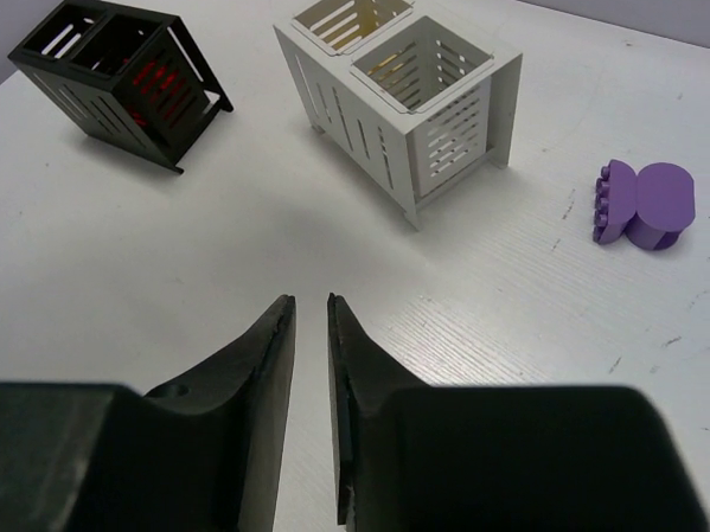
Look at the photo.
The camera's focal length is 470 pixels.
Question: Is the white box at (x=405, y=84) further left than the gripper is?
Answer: no

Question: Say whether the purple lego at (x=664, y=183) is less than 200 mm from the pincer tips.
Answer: no

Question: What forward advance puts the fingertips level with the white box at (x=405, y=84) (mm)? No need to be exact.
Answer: 296 mm

